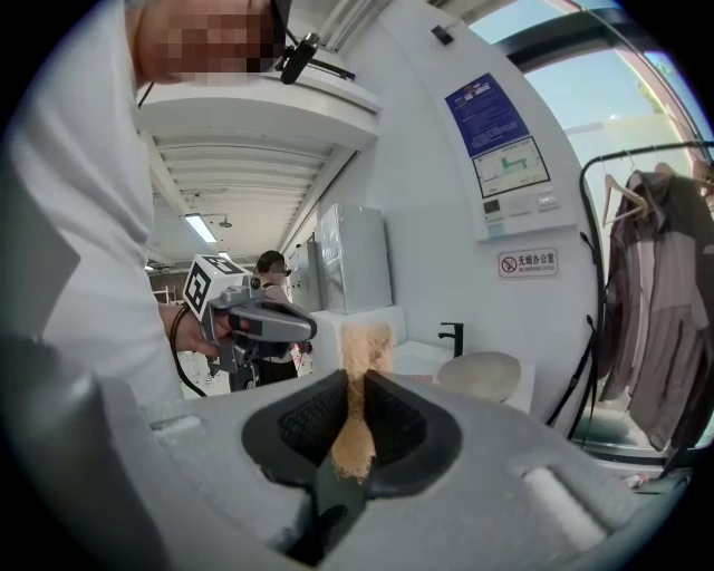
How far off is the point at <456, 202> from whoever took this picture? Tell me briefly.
0.74 m.
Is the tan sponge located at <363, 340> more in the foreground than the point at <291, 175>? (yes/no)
yes
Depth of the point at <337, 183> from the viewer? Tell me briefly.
The camera is 1.80 m from the point at <337, 183>.
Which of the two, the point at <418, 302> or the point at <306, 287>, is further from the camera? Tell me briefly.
It would be the point at <306, 287>.
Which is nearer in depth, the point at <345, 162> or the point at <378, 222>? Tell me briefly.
The point at <378, 222> is in front.
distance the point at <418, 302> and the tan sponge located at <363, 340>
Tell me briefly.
Approximately 0.97 m.
